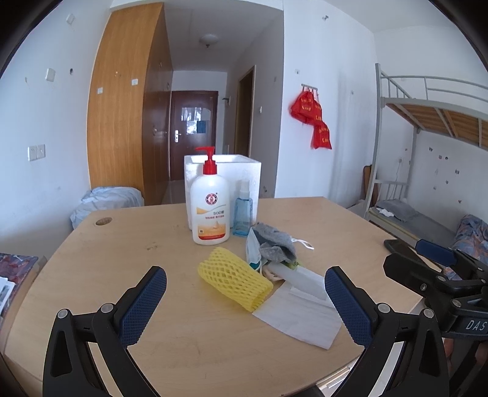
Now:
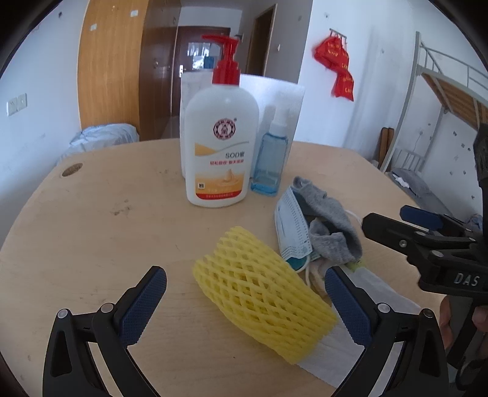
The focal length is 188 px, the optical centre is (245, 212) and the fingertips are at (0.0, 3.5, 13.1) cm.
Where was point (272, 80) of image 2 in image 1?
[239, 163]
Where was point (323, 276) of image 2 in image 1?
[271, 271]
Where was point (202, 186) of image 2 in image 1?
[202, 231]
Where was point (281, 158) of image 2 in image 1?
[248, 212]
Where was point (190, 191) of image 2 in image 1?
[195, 235]
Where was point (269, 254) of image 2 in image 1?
[235, 257]
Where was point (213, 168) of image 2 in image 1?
[207, 221]
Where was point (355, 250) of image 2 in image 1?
[290, 255]
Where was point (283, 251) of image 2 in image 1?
[248, 260]
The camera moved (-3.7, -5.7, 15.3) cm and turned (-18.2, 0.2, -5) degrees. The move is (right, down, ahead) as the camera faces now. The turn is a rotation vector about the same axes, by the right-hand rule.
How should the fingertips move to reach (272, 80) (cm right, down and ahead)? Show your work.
In image 1: (239, 163)
Lens distortion: too large to triangulate
Depth ≈ 20.1 cm
Right of the camera ≈ 3.6 cm
Down from the camera ≈ -17.3 cm
Offset = (right, down, depth) - fingertips = (3.6, -17.3, 20.1) - (0.0, 3.5, 13.1) = (3.6, -20.8, 7.0) cm
Between the fingers? no
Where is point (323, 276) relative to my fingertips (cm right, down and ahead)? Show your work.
In image 1: (271, 271)
Lens distortion: large, but it mostly cancels out here
Corrected for the turn = (271, 271) rotated by (18.2, -0.2, 5) degrees = (267, 211)
Disparity in y = 211 - 276 = -65 px
Pixels from centre = 211 - 212 = -1 px
Depth = (focal length · move down - pixels from centre · move ahead) / disparity = (188 · (-5.7) - (-1) · 15.3) / (-65) = (-1071.6 - (-15.3)) / (-65) = -1056.3 / (-65) = 16.3 cm
Right of the camera ≈ 7.5 cm
Down from the camera ≈ 6.1 cm
Offset = (right, down, depth) - fingertips = (7.5, 6.1, 16.3) - (0.0, 3.5, 13.1) = (7.5, 2.6, 3.2) cm
Between the fingers? no
